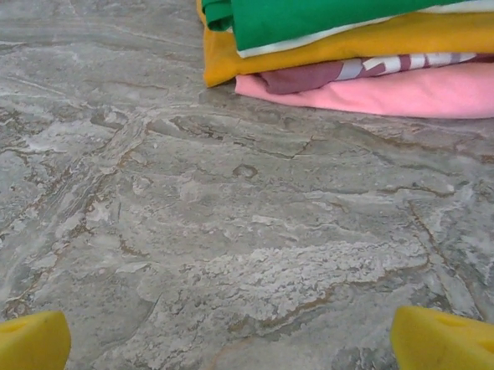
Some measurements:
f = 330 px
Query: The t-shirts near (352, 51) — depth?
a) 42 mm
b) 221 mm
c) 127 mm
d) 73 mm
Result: b
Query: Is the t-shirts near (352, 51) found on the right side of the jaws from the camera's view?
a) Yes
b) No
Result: a
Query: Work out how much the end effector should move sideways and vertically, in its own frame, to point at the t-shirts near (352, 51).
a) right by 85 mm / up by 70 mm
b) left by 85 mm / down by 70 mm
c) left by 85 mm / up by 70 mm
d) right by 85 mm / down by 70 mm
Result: a
